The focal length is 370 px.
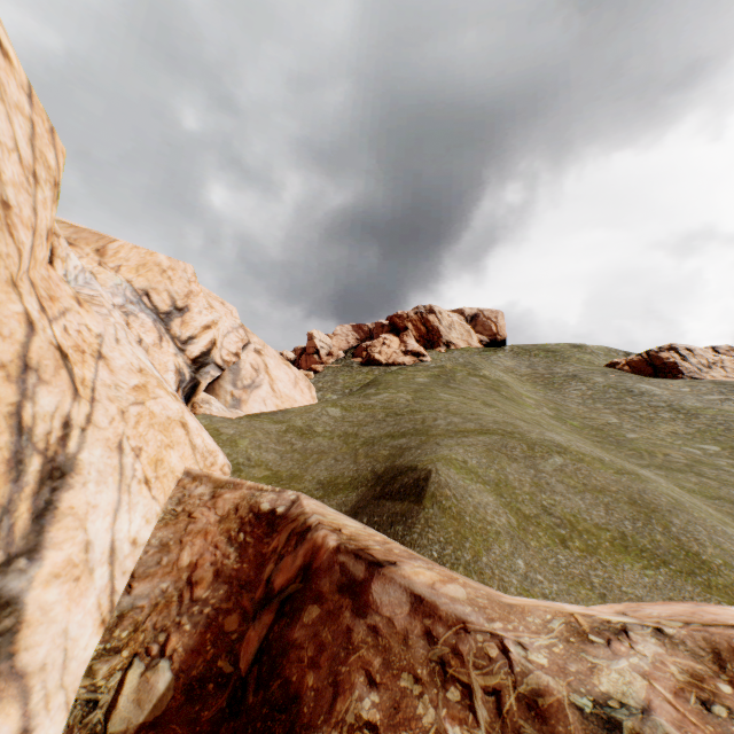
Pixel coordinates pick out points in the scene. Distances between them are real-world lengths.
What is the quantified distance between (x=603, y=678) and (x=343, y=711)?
232 cm

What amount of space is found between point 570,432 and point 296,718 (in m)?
21.3

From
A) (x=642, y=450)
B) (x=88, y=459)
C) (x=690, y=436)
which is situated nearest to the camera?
(x=88, y=459)

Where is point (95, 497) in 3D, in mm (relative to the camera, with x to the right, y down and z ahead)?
(-4406, 2114, 5961)

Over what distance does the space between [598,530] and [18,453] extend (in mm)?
9624

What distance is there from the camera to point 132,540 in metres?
6.53

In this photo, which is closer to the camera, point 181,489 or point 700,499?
point 181,489

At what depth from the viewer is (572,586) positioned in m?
5.81

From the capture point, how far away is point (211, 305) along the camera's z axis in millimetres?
17922

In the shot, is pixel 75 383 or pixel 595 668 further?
pixel 75 383

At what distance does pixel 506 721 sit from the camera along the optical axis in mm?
2980

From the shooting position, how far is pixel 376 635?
143 inches

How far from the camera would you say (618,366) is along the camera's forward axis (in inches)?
2079

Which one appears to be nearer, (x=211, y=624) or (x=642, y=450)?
(x=211, y=624)

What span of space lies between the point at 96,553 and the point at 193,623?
1.89 m

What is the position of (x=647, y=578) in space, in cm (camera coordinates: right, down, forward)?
(462, 349, 605)

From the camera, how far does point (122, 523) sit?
639 cm

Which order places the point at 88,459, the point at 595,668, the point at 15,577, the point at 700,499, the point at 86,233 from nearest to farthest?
the point at 595,668, the point at 15,577, the point at 88,459, the point at 700,499, the point at 86,233

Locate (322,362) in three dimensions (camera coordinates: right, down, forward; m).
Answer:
(-8.81, -0.80, 73.25)

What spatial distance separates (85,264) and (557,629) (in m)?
15.4

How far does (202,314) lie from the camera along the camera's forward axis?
15.9m

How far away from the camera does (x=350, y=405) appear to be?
60.5ft

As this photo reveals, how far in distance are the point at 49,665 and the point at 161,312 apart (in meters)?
12.4
